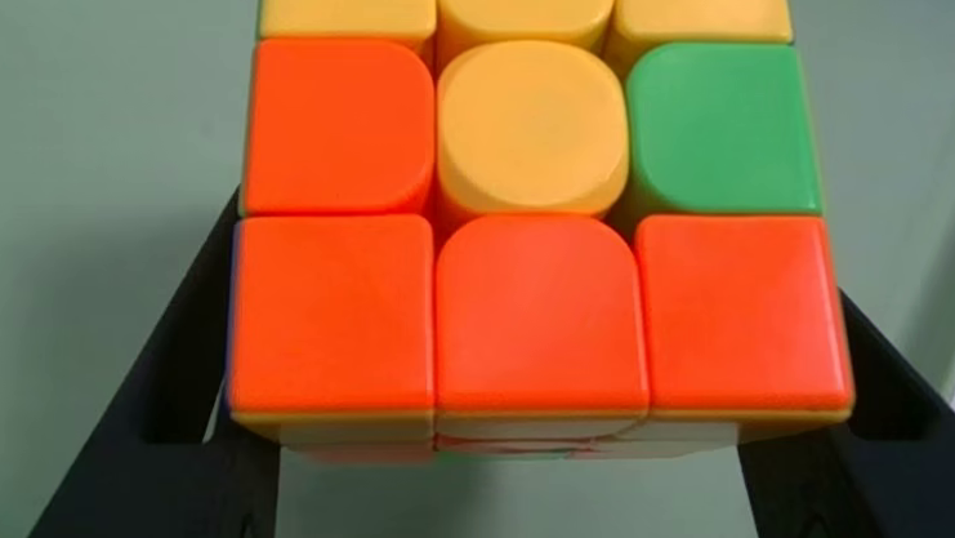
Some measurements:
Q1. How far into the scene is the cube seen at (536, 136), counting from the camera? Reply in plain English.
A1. The picture puts the cube seen at (536, 136) at a depth of 8.5 cm.

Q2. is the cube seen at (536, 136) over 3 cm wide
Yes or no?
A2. no

